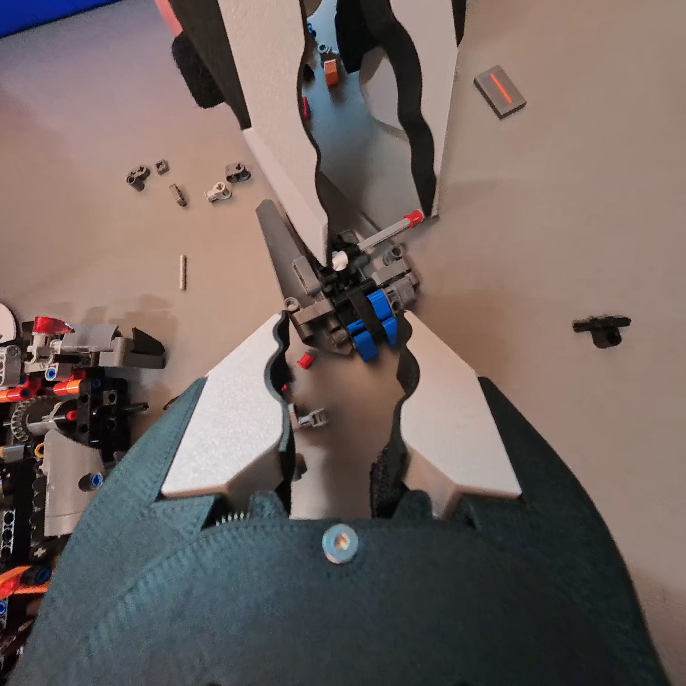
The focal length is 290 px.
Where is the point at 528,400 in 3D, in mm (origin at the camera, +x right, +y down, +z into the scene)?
(96, 30, 149)

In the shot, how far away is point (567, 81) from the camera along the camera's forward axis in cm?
17.1

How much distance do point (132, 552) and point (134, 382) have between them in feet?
0.55

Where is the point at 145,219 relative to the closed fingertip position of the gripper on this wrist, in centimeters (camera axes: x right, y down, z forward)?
(-14.0, -7.2, 5.2)

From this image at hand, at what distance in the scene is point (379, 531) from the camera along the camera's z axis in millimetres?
51

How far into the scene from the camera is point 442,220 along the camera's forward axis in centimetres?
17.1

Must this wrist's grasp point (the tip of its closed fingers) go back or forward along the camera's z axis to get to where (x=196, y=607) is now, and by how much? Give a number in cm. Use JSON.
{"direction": "back", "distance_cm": 10.9}

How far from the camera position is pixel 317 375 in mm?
169

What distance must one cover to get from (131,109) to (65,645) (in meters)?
0.31

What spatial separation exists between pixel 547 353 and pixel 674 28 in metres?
0.20

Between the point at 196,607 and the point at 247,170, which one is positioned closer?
the point at 196,607

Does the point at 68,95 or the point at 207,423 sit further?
the point at 68,95

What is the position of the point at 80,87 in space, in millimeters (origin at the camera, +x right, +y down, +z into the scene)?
(-211, -206, 232)

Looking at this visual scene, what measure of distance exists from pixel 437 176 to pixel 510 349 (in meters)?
0.10

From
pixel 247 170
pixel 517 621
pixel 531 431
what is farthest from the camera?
pixel 247 170

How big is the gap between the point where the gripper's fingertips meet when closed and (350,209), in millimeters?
68

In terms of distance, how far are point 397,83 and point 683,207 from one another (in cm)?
16.3

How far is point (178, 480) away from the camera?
62 mm

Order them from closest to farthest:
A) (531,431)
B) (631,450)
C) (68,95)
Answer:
1. (531,431)
2. (631,450)
3. (68,95)

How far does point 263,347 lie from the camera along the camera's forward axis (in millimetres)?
105

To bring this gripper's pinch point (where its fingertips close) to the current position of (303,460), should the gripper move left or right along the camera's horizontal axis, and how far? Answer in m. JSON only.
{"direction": "left", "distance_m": 0.023}

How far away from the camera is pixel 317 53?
0.663ft

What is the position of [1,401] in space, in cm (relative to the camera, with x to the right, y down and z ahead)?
(-20.0, 3.4, 16.9)

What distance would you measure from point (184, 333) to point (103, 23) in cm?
28.1

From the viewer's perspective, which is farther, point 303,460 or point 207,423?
point 303,460

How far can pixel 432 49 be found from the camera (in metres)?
0.11

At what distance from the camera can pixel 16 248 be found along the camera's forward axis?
0.22m
